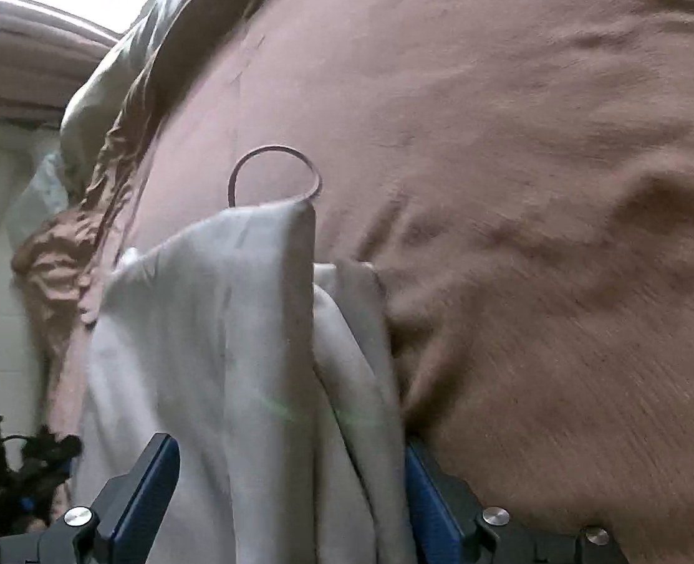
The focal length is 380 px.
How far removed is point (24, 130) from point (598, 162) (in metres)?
1.792

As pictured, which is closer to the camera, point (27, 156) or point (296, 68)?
point (296, 68)

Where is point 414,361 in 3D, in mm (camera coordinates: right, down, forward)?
(25, 28, 139)

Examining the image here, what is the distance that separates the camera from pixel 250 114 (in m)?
0.306

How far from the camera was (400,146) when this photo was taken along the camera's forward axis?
0.589 feet

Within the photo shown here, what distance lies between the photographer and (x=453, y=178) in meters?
0.155

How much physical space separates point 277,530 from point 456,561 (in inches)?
1.90

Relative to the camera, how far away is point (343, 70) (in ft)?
0.745

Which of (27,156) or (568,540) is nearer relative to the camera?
(568,540)

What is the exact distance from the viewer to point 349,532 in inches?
3.59

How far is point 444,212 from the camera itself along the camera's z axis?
15.4 centimetres

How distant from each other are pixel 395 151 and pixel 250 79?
22.5 cm

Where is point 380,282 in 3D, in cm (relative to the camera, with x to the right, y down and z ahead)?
(1.4, 0.0, 16.4)

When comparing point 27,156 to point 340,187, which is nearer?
point 340,187

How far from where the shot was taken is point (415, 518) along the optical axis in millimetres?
96

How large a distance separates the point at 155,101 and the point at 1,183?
4.260 ft

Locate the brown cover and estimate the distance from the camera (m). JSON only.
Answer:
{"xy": [571, 232], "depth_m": 0.116}

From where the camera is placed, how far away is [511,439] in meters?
0.111
